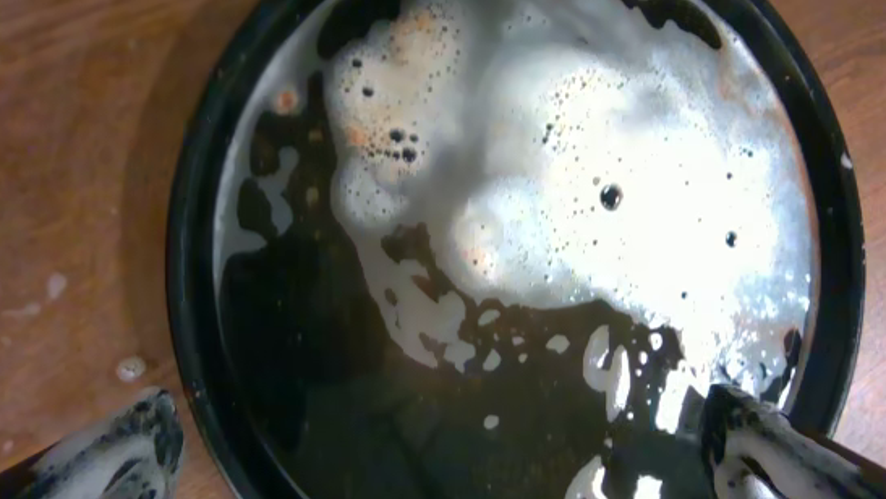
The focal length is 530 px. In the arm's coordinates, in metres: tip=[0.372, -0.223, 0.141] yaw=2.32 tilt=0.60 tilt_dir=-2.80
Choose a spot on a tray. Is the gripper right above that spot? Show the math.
Tray: at (329, 376)
Going straight down, the gripper lands at: (353, 334)
Gap right in the image ≈ -0.010 m
Gap up in the image ≈ -0.018 m
Image right, in the arm's axes = (cos(yaw), sin(yaw)) = (cos(2.32), sin(2.32)) = (-0.681, 0.732)
Image up, in the arm's axes = (-sin(yaw), cos(yaw)) = (-0.732, -0.681)
Move = gap right × image right + gap up × image up = -0.010 × (-0.681, 0.732) + (-0.018) × (-0.732, -0.681) = (0.020, 0.005) m
New position = tip + move = (0.372, -0.223) + (0.020, 0.005) = (0.392, -0.218) m
Length of the move = √(0.020² + 0.005²) = 0.021 m
Lined up (within 0.02 m)? 0.021 ≥ 0.02, so no
